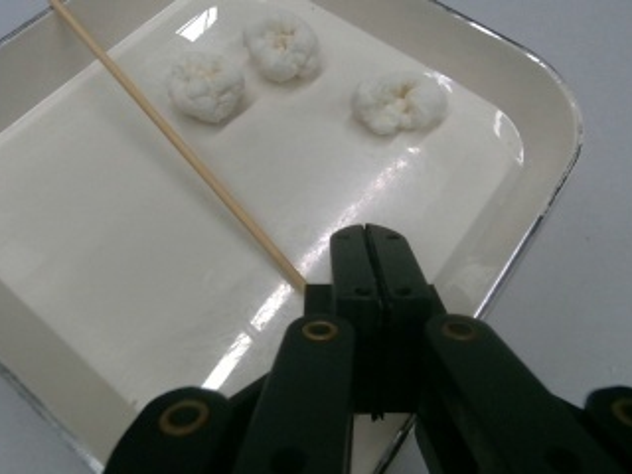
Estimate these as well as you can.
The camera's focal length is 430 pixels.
- Of the surface at <79, 198> and the surface at <18, 328>, which one is farther from the camera?
= surface at <79, 198>
- Depth ordering question: the surface at <0, 384> in front of the surface at <137, 66> relative to the camera? Return a boolean.
= true
- For this image, determine the depth of the surface at <378, 97>. I need it in inches.
= 4.9
- Depth check: is the surface at <285, 295> in front of the surface at <358, 253> from the camera's point of view? Return a boolean.
= false
